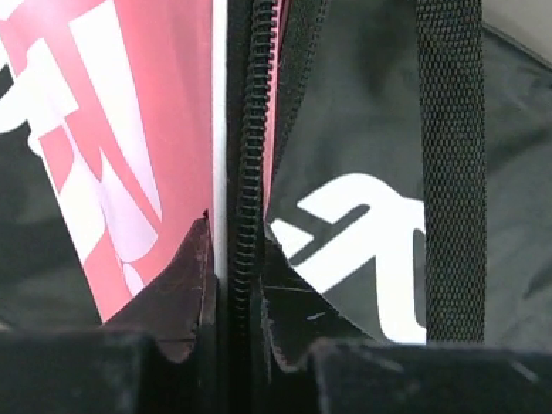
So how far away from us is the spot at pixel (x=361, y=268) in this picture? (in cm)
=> In this image, the depth of the spot at pixel (x=361, y=268) is roughly 27.2 cm.
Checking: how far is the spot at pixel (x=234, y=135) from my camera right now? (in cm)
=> The spot at pixel (x=234, y=135) sits 9.5 cm from the camera.
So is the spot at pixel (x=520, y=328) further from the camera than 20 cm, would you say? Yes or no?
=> yes
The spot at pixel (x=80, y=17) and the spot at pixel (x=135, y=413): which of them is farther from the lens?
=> Between the spot at pixel (x=80, y=17) and the spot at pixel (x=135, y=413), the one lying at greater depth is the spot at pixel (x=80, y=17).
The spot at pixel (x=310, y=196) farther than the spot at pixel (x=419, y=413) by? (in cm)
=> The extra depth of the spot at pixel (x=310, y=196) over the spot at pixel (x=419, y=413) is 23.3 cm.
